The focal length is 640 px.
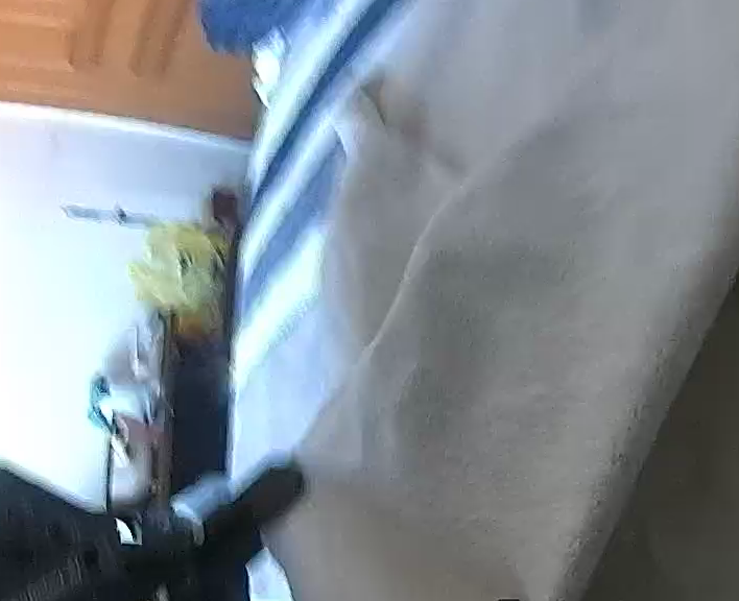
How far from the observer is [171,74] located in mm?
2310

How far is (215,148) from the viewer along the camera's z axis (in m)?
2.634

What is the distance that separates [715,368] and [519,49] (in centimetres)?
20.0

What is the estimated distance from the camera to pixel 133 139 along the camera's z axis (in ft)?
8.148

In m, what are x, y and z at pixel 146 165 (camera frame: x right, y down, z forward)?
(-0.912, -0.574, 2.459)

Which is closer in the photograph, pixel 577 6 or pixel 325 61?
pixel 577 6

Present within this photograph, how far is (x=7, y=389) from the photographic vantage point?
1.848 meters

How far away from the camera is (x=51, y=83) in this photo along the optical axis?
223.5 centimetres

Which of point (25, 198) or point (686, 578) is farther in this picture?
point (25, 198)

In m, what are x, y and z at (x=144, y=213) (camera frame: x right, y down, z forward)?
(-0.872, -0.364, 2.362)

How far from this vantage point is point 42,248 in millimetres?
2109

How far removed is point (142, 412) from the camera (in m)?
1.727

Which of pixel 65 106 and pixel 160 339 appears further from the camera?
pixel 65 106

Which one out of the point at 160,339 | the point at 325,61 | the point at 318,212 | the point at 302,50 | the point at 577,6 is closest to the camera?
the point at 577,6

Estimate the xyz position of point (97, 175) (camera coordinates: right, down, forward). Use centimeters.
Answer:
(-108.2, -53.1, 234.7)

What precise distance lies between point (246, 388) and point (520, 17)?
49.6cm

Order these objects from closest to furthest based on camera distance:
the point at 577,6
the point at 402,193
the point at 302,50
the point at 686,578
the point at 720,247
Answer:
the point at 720,247 < the point at 686,578 < the point at 577,6 < the point at 402,193 < the point at 302,50

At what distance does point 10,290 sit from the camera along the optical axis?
1990 millimetres

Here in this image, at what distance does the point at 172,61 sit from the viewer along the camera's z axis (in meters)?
2.251

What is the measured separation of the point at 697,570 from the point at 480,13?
0.312 metres

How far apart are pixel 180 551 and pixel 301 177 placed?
0.496 metres

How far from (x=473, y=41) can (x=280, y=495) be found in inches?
10.18

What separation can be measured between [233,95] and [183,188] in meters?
0.406
